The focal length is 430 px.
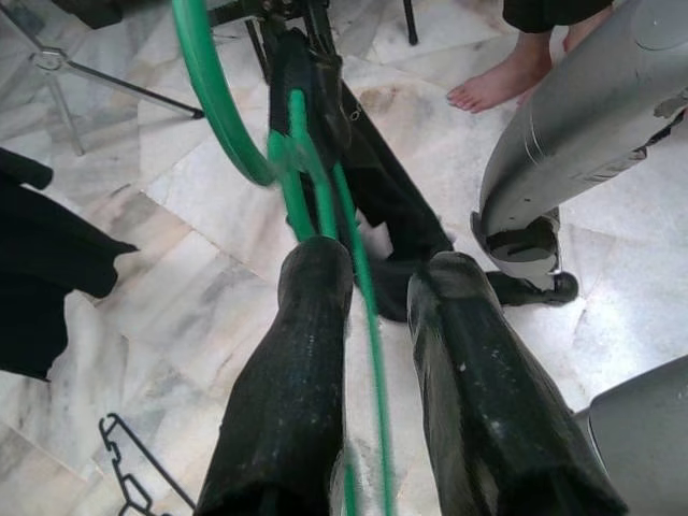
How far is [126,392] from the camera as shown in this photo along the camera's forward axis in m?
0.966

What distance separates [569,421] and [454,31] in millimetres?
1208

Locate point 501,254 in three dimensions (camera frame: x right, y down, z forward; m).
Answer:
(0.186, -0.008, 0.505)

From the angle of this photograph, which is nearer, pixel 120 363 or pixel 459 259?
pixel 459 259

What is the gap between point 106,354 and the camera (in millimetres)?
1012

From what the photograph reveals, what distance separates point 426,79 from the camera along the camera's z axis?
1049 mm

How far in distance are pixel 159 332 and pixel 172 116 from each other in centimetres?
62.5

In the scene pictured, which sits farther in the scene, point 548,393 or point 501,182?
point 501,182

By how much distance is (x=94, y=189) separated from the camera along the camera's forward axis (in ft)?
3.956

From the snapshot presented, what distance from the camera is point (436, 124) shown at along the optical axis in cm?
99.9

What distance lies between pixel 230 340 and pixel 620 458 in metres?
0.820

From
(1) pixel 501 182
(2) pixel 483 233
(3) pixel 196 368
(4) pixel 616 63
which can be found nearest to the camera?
(4) pixel 616 63

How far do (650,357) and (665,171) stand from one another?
36.9 cm

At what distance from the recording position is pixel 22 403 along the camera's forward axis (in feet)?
3.375

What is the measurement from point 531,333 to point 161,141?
41.65 inches

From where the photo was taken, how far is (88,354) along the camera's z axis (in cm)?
102.6

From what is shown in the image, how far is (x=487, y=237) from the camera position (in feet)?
1.629

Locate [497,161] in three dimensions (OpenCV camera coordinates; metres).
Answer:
(0.142, -0.091, 0.395)

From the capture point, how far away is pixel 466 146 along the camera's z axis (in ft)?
3.151

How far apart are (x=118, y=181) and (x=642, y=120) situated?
4.057ft

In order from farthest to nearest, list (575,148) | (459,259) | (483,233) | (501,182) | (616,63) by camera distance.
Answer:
(483,233), (501,182), (575,148), (616,63), (459,259)

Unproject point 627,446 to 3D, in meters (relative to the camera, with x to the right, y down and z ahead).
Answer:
(0.154, 0.100, 0.232)

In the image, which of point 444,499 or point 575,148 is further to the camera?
point 575,148
